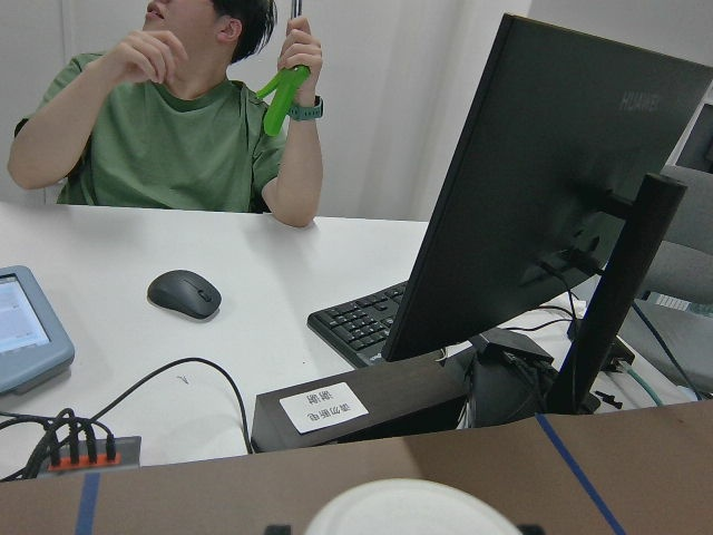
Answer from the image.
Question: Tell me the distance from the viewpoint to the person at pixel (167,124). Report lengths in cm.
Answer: Approximately 100.7 centimetres.

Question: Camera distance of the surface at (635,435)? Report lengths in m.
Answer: I'd estimate 0.523 metres.

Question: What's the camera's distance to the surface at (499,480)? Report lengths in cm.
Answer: The camera is 43.9 centimetres from the surface at (499,480).

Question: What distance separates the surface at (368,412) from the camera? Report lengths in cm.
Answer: Roughly 52.9 centimetres from the viewpoint.

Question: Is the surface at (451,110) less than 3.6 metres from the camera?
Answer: Yes

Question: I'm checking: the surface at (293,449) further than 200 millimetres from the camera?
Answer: Yes

